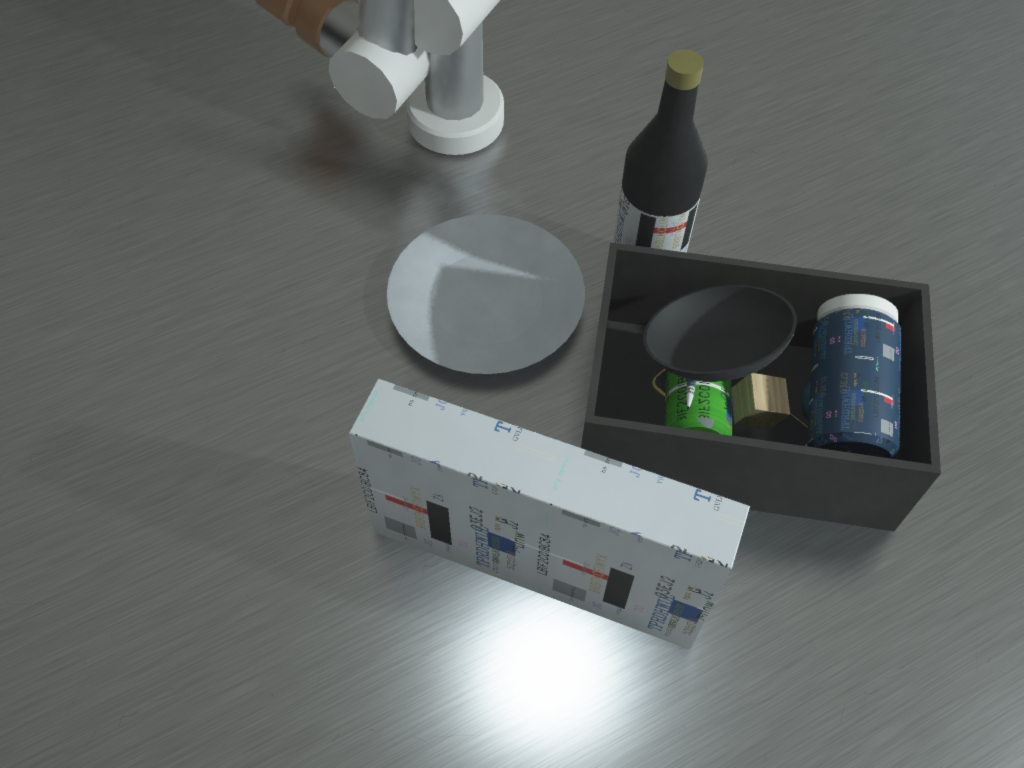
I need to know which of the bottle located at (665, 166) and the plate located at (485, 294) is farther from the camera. The plate.
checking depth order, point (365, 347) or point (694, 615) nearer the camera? Point (694, 615).
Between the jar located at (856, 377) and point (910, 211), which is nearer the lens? The jar located at (856, 377).
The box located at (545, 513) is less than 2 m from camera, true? Yes.
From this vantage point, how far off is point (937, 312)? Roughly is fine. Approx. 1.10 m.
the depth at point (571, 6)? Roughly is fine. Approx. 1.35 m.
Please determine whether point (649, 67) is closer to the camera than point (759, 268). No.
